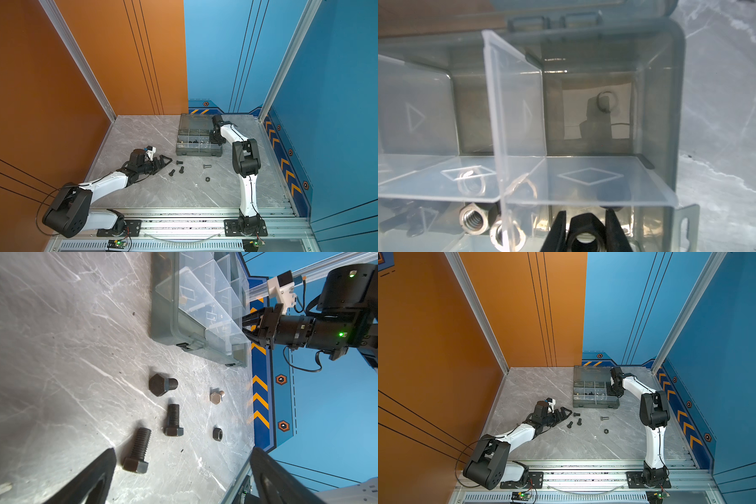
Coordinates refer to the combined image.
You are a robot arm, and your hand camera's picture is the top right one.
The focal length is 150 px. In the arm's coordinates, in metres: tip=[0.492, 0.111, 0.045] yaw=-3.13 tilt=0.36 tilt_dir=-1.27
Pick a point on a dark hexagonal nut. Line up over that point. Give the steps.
Dark hexagonal nut: pixel (586, 226)
Spot straight below the gripper: (584, 218)
Offset right in the image ≈ 0.002 m
Offset up in the image ≈ 0.006 m, ignoring height (the point only appears below the landing spot because of the viewpoint)
Image right, in the arm's axes = (cos(yaw), sin(yaw)) = (cos(-3.13), sin(-3.13)) = (-1.000, -0.012)
Image up, in the arm's axes = (-sin(yaw), cos(yaw)) = (0.012, -1.000)
Move = offset right × image right + offset up × image up = 0.002 × (-1.000, -0.012) + 0.006 × (0.012, -1.000) = (-0.002, -0.006) m
New position = tip + move = (0.492, 0.111) + (-0.002, -0.006) = (0.490, 0.105) m
Length of the move = √((-0.002)² + (-0.006)²) = 0.006 m
Lined up already (within 0.02 m)? 0.006 < 0.02, so yes
